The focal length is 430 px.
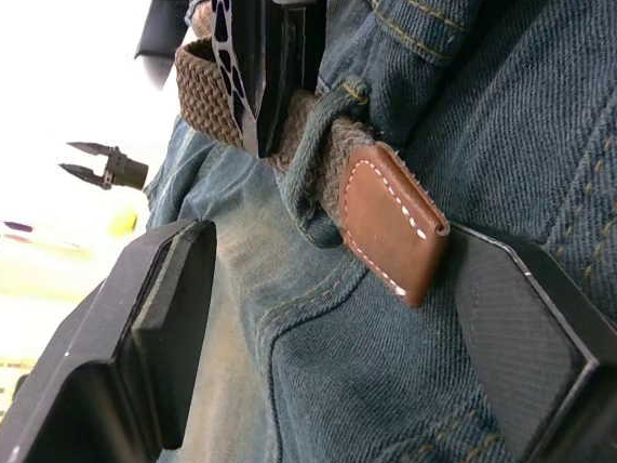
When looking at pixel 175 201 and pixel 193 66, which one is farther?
pixel 175 201

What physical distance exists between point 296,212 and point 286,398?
0.194ft

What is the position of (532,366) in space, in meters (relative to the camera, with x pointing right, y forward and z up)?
(0.037, 0.071, -0.022)

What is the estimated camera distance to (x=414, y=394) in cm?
9.7

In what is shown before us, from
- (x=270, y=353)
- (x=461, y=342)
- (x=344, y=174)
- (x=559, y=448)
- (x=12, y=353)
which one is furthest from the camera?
(x=12, y=353)

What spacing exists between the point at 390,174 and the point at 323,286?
0.203 feet

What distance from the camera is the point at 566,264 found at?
77mm

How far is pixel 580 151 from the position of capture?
3.38 inches

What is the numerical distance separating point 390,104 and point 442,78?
17mm

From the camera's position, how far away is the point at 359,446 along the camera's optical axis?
95mm

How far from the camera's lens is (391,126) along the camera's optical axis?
12.2cm

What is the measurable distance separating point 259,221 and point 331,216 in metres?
0.10

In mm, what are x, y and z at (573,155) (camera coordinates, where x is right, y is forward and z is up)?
(54, 87, 16)

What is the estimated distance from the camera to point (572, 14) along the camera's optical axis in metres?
0.10

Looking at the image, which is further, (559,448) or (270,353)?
(270,353)

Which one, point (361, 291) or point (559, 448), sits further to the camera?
point (361, 291)

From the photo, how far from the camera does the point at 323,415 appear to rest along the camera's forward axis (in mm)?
109

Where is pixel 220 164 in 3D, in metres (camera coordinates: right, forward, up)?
(-0.063, 0.303, 0.048)

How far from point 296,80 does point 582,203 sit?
9.1 centimetres

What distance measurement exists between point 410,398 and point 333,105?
3.11 inches

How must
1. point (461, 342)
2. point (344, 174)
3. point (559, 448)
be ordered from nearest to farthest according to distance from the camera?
point (559, 448)
point (461, 342)
point (344, 174)

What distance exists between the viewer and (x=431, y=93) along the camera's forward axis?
11.9 centimetres

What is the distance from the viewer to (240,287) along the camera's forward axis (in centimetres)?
20.9
